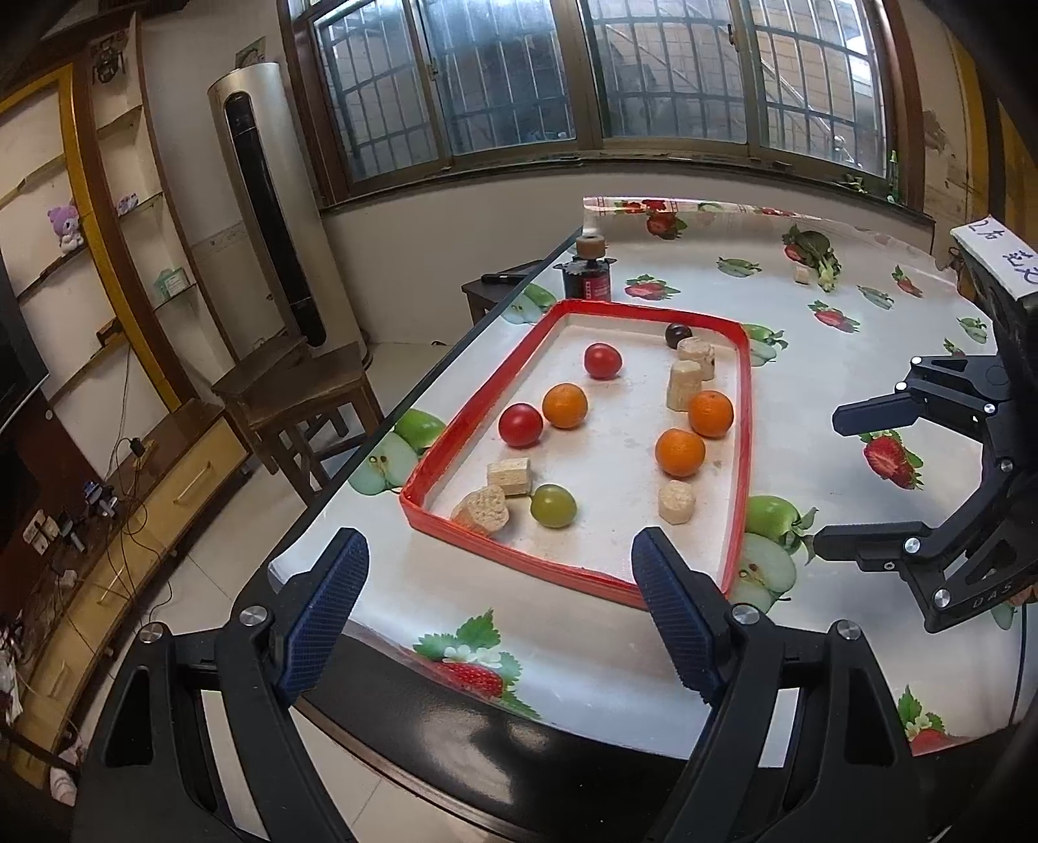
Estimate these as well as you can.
Listing them left to right as the camera sees them, which should I name first, the green grape at pixel (553, 504) or the green fruit at pixel (390, 460)? Return JSON.

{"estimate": "the green fruit"}

If the green grape at pixel (553, 504) were in the middle of the frame, which direction, right or left, would the camera turn to put the green fruit at pixel (390, 460) there instead? Return JSON.

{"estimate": "left"}

